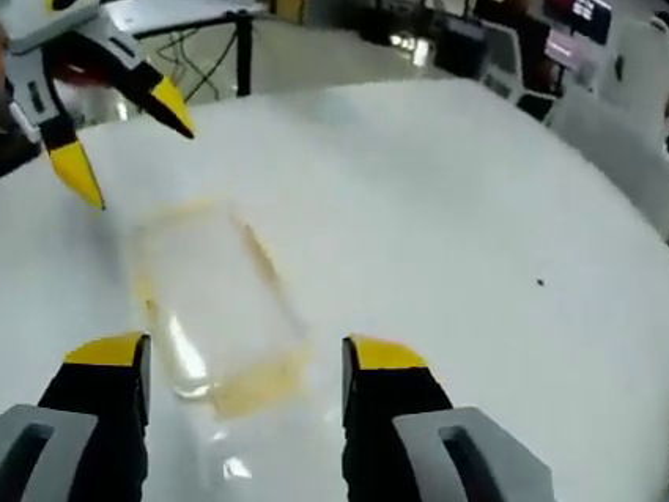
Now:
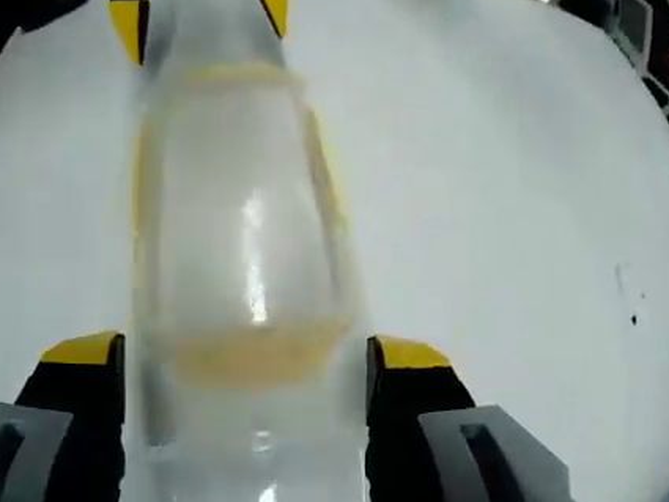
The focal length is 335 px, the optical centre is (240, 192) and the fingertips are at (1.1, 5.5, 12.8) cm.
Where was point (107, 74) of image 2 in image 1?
[71, 217]
